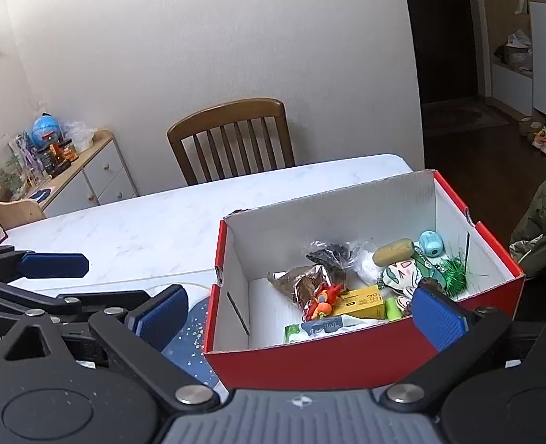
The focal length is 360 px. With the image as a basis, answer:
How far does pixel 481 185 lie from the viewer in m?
1.738

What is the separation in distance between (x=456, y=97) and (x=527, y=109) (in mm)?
760

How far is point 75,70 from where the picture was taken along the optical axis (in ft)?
4.070

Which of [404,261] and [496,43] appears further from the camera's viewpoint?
[496,43]

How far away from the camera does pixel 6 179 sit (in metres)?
1.011

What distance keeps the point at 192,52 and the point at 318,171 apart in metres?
0.838

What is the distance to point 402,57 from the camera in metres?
1.211

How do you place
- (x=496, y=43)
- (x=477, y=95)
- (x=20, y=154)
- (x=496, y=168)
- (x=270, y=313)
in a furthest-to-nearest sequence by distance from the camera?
(x=477, y=95), (x=496, y=43), (x=496, y=168), (x=20, y=154), (x=270, y=313)

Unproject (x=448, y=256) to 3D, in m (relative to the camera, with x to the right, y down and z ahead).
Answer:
(0.221, 0.046, 0.417)

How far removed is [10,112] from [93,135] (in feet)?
1.308

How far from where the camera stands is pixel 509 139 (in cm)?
205.0

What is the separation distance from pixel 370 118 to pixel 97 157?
42.52 inches

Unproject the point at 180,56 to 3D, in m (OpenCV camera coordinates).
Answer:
(-0.359, -0.617, 1.229)

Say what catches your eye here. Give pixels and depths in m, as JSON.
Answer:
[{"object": "red box", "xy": [352, 357], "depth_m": 0.275}, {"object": "worktop", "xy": [150, 228], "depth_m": 0.692}]

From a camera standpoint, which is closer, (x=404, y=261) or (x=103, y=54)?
(x=404, y=261)

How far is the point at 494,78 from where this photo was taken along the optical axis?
239.7 centimetres

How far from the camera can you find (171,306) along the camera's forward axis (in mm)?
111

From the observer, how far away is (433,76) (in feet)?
8.608
